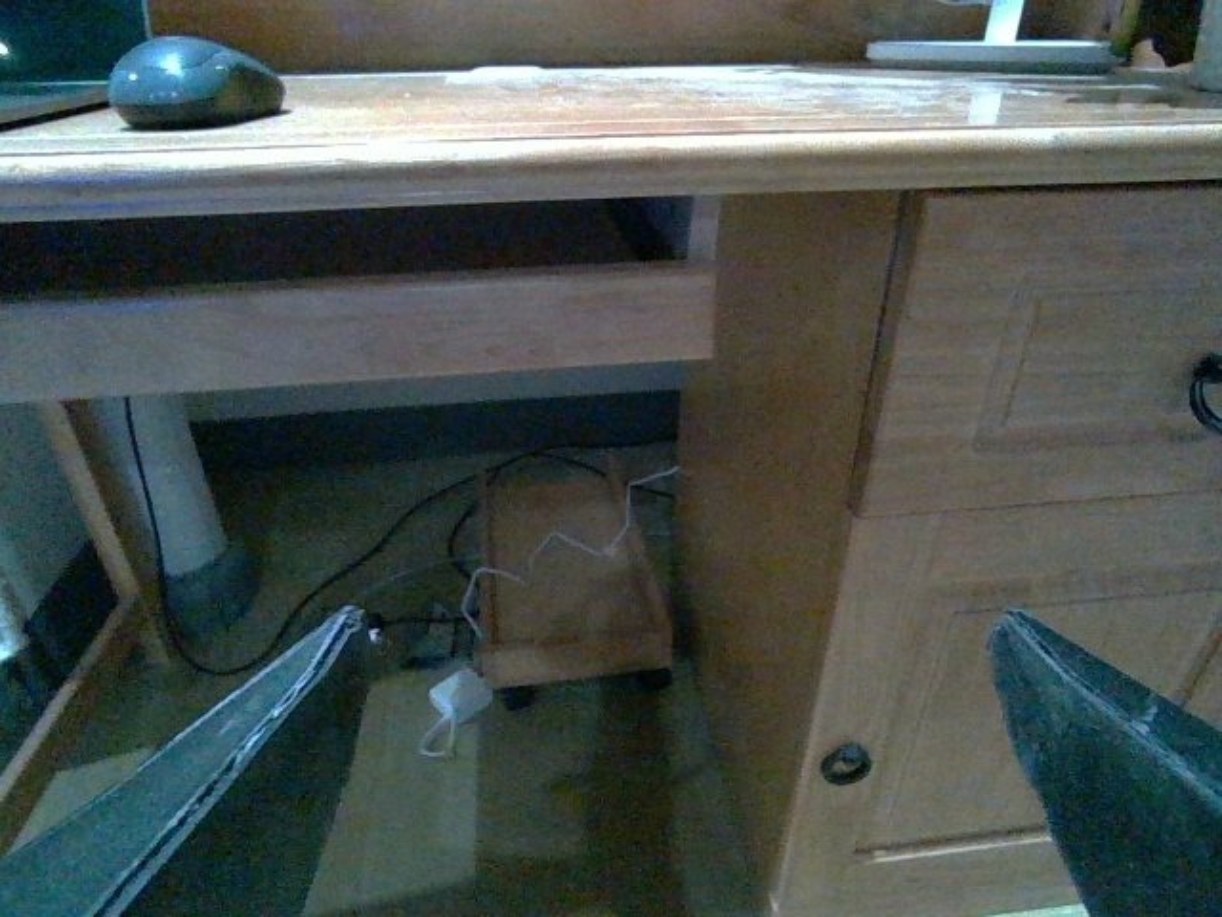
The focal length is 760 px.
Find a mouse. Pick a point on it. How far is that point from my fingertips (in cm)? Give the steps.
Where the fingertips would meet: at (671, 638), depth ≈ 10.0 cm
Mouse: at (197, 83), depth ≈ 37.7 cm
Ahead = object depth − fingertip depth = 37.7 − 10.0 = 27.7 cm
Right of the fingertips ≈ -21.5 cm
Down from the fingertips ≈ -21.5 cm
Straight-line distance = √(ahead² + right² + down²) = √(27.7² + (-21.5)² + (-21.5)²) = 41.1 cm
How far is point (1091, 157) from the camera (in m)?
0.356
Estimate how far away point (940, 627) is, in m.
0.536
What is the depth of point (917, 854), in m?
0.675
